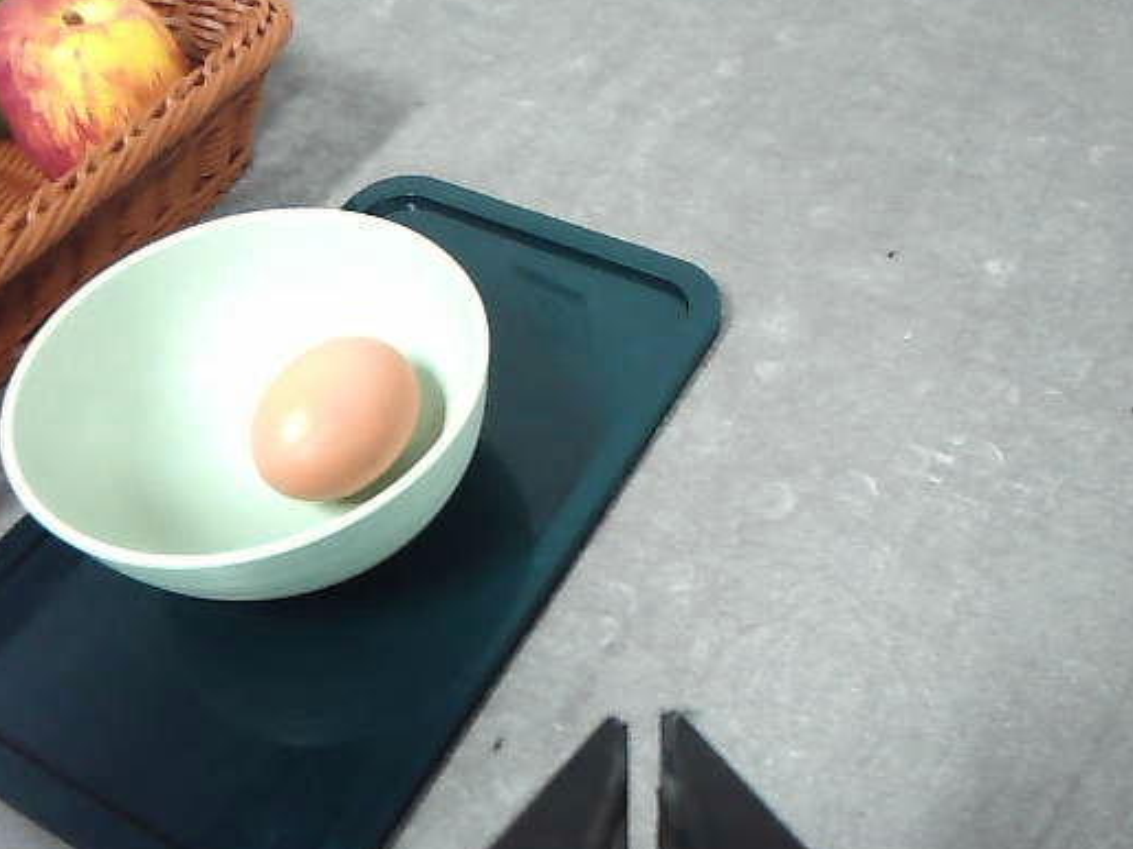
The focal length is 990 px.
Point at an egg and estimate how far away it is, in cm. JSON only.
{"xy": [337, 414], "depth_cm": 28.1}
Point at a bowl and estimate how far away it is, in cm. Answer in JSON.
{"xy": [135, 390], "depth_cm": 30.5}
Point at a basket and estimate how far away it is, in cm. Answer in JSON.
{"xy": [14, 236], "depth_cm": 31.3}
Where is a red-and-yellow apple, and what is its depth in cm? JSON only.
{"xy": [82, 56], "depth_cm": 35.0}
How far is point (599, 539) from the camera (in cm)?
31.8
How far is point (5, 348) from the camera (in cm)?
34.7
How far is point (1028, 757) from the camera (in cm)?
27.4
